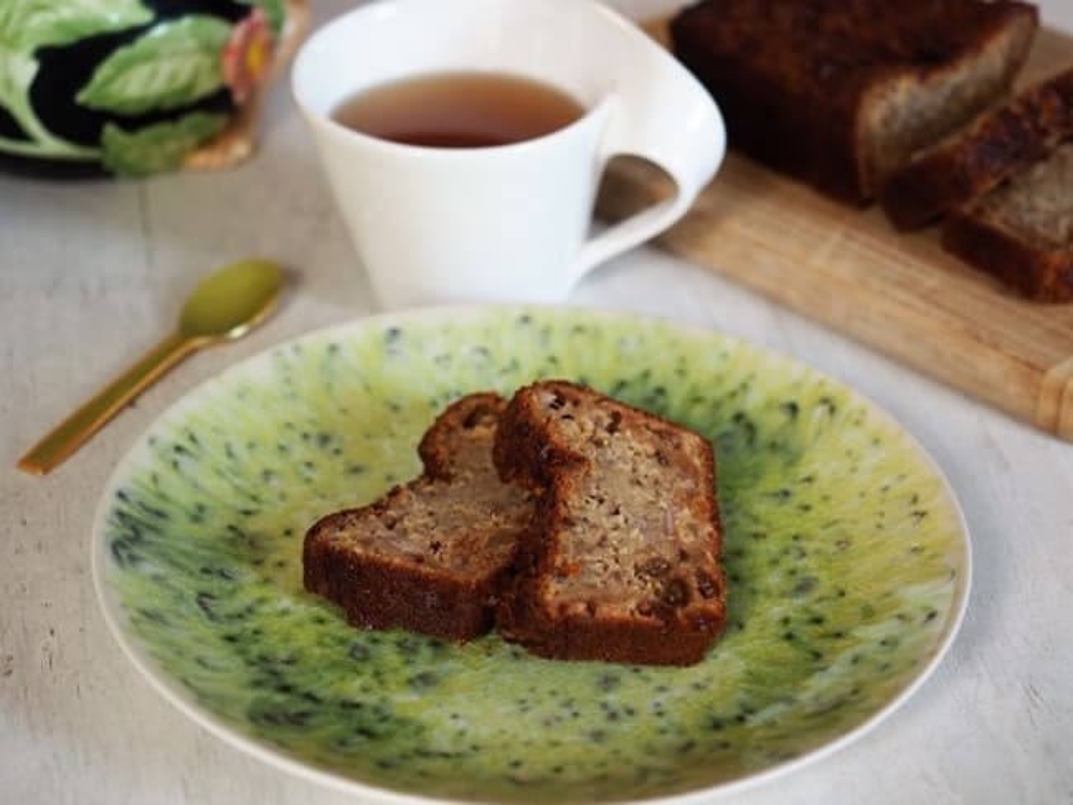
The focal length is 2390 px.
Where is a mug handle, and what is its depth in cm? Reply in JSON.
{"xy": [661, 141], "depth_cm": 70.6}
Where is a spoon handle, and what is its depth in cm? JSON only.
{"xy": [106, 404], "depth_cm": 69.5}
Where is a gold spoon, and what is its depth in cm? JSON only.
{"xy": [193, 330], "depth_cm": 72.5}
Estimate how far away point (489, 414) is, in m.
0.66
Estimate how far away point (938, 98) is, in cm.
77.0
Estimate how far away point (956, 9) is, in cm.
79.0
